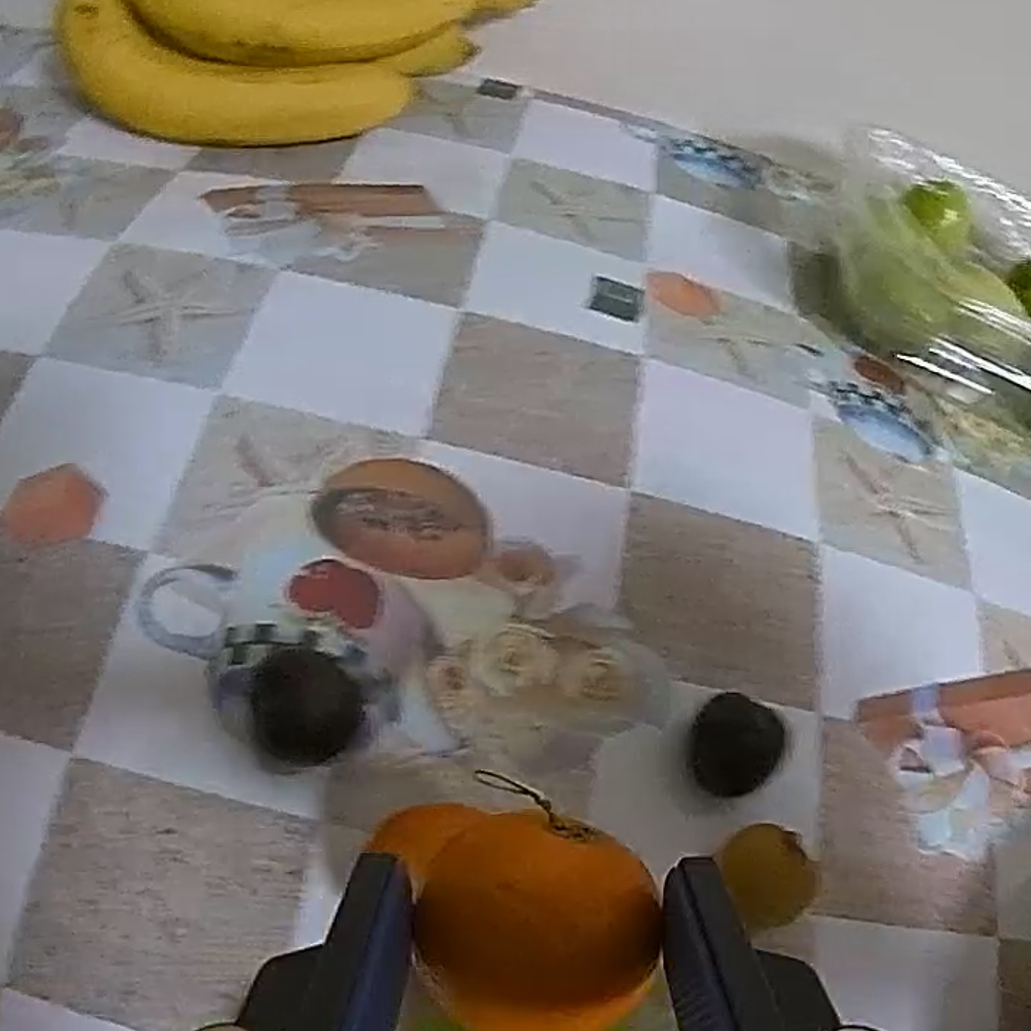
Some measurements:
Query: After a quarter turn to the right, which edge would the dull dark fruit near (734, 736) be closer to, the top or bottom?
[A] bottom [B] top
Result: A
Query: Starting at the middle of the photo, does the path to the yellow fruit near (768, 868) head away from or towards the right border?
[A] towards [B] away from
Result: A
